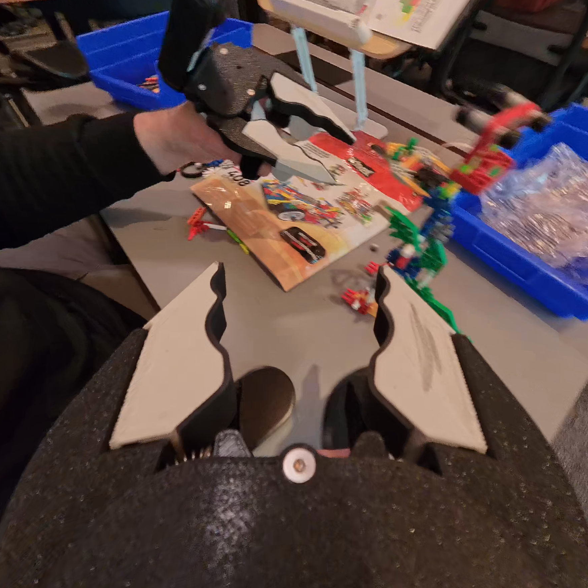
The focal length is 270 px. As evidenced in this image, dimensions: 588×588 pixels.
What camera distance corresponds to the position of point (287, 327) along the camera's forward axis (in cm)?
30.9

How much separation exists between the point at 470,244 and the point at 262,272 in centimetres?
27.4

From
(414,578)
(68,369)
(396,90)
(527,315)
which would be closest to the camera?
(414,578)

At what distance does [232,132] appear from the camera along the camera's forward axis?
254mm

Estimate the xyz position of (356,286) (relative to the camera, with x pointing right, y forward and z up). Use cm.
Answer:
(8.0, 34.0, 1.0)

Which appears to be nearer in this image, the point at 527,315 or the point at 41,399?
the point at 41,399

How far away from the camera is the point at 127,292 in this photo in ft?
1.482

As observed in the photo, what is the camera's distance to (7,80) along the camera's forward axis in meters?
0.523

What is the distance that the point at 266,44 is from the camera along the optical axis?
824 millimetres

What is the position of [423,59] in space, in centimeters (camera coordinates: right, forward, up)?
(114.0, 233.1, 206.3)

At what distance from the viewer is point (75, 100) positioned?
0.604 m

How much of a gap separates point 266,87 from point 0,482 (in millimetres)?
401

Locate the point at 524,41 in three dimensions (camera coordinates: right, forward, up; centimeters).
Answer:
(90.3, 102.3, 98.8)

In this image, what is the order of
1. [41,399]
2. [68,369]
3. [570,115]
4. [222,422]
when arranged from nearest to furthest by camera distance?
[222,422] → [41,399] → [68,369] → [570,115]

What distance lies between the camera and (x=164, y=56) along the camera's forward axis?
0.232 m

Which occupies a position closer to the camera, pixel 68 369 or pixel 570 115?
pixel 68 369

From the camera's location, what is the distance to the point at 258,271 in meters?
0.353

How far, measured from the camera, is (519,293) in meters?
0.334

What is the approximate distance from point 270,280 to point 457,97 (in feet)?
5.250

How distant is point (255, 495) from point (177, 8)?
0.915 ft

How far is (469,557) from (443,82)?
1799 millimetres

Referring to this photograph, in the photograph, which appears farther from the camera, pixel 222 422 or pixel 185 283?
pixel 185 283

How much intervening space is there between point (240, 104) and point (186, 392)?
0.894 ft
